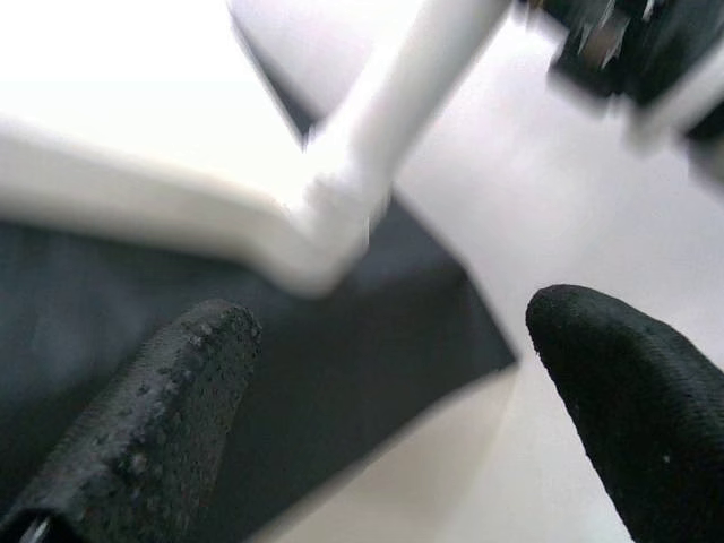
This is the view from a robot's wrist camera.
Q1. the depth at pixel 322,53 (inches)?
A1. approximately 21.9 in

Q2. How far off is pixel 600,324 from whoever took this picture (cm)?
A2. approximately 8.0 cm

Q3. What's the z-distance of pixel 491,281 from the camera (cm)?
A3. approximately 44.4 cm

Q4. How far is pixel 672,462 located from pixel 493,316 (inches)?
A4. approximately 15.4 in

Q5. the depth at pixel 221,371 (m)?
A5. approximately 0.079 m

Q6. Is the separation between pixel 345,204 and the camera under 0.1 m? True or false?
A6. false

